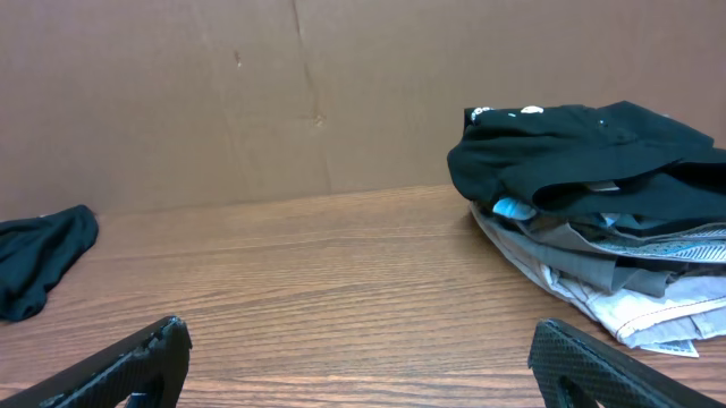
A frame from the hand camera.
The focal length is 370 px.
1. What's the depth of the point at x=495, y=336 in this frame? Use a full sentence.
In this image, the depth of the point at x=495, y=336 is roughly 32.2 cm.
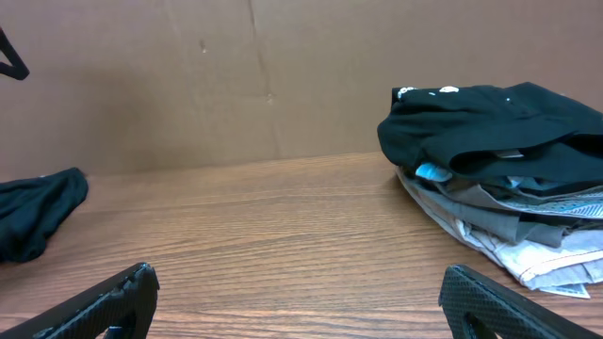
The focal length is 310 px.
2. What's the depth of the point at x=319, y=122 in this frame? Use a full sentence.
In this image, the depth of the point at x=319, y=122 is roughly 60.5 cm.
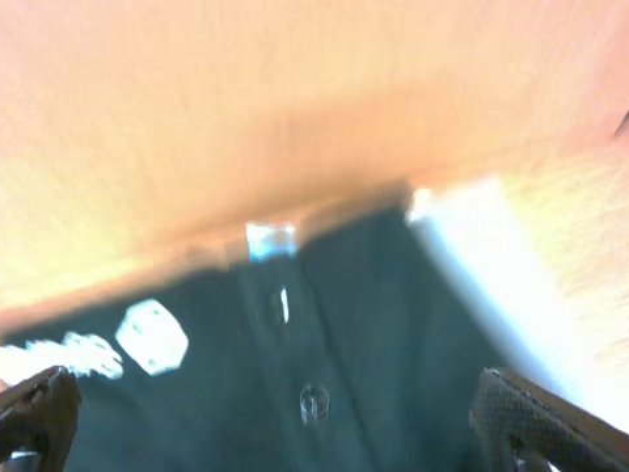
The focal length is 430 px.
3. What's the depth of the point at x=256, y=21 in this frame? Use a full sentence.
In this image, the depth of the point at x=256, y=21 is roughly 22.2 cm.
